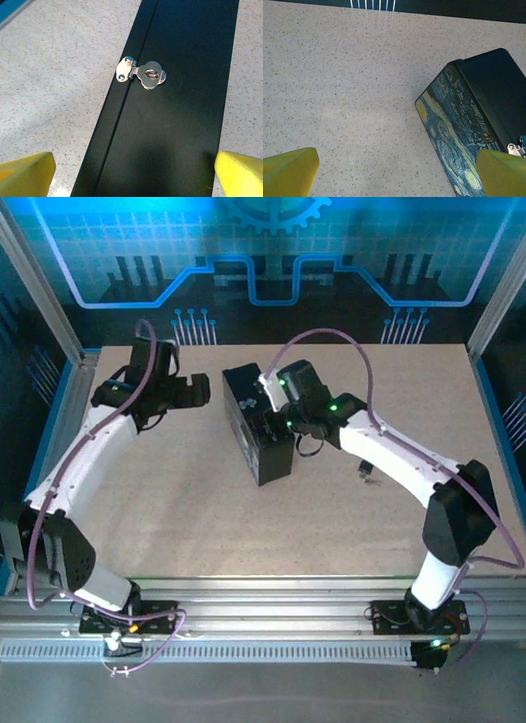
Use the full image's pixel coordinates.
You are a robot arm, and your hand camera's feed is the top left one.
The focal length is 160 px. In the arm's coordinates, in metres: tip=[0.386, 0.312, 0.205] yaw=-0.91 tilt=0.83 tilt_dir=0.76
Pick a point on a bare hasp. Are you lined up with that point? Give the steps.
Bare hasp: at (144, 73)
Spot straight below the gripper: (136, 160)
Error right in the picture ≈ 0.007 m
Error up in the picture ≈ 0.061 m
Picture right, in the arm's axes = (cos(yaw), sin(yaw)) = (cos(-0.91), sin(-0.91)) = (0.614, -0.790)
Picture up, in the arm's axes = (-sin(yaw), cos(yaw)) = (0.790, 0.614)
Move = error right × picture right + error up × picture up = 0.007 × (0.614, -0.790) + 0.061 × (0.790, 0.614) = (0.052, 0.032) m
New position = tip + move = (0.386, 0.312) + (0.052, 0.032) = (0.438, 0.344) m
Length of the move = √(0.052² + 0.032²) = 0.061 m
Lined up (within 0.02 m)? 0.061 ≥ 0.02, so no
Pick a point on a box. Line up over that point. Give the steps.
Box: at (180, 61)
Spot straight below the gripper: (136, 160)
Error right in the picture ≈ 0.037 m
Error up in the picture ≈ 0.072 m
Picture right, in the arm's axes = (cos(yaw), sin(yaw)) = (cos(-0.91), sin(-0.91)) = (0.614, -0.790)
Picture up, in the arm's axes = (-sin(yaw), cos(yaw)) = (0.790, 0.614)
Move = error right × picture right + error up × picture up = 0.037 × (0.614, -0.790) + 0.072 × (0.790, 0.614) = (0.080, 0.015) m
New position = tip + move = (0.386, 0.312) + (0.080, 0.015) = (0.466, 0.327) m
Length of the move = √(0.080² + 0.015²) = 0.081 m
Already lined up (within 0.02 m)? 0.081 ≥ 0.02, so no
